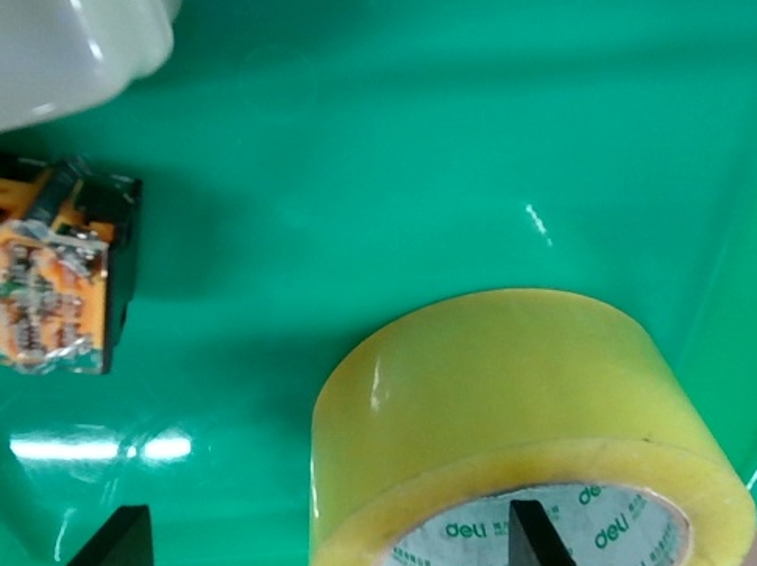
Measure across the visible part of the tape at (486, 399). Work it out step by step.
Actual span ≈ 9.4 cm
Edges: (312, 506), (705, 429)
Span in the image = sqrt((705 - 312)^2 + (506 - 429)^2) = 400 px
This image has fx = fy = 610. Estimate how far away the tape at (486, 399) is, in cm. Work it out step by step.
Distance = focal length * actual span / span in the image = 610 * 9.4 / 400 = 14.3 cm
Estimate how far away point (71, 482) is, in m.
0.190
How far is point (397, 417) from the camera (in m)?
0.139
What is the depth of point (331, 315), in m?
0.157
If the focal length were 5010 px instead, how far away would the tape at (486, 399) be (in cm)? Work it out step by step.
Distance = focal length * actual span / span in the image = 5010 * 9.4 / 400 = 117.7 cm
